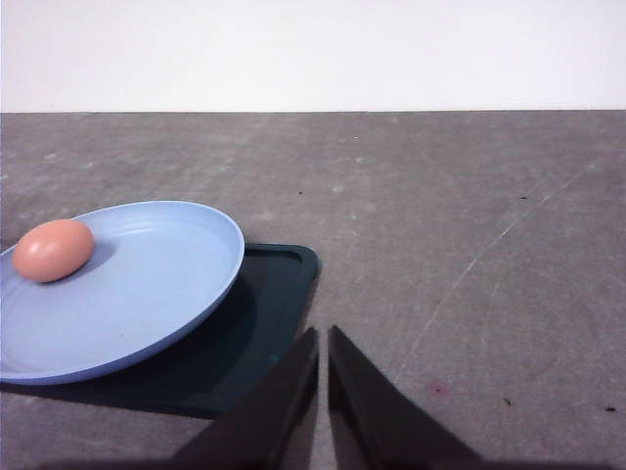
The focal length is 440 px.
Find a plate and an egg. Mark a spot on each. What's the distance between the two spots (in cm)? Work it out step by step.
Plate: at (157, 284), depth ~ 33.8 cm
Egg: at (54, 250), depth ~ 33.1 cm
Gap in the image plane ~ 7.9 cm
Depth gap = 33.8 - 33.1 = 0.7 cm
Straight-line distance = sqrt(gap in the image plane**2 + depth gap**2) = sqrt(7.9**2 + 0.7**2) = 7.9 cm
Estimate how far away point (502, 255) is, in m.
0.361
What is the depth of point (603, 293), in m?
0.316
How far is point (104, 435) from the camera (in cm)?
24.2
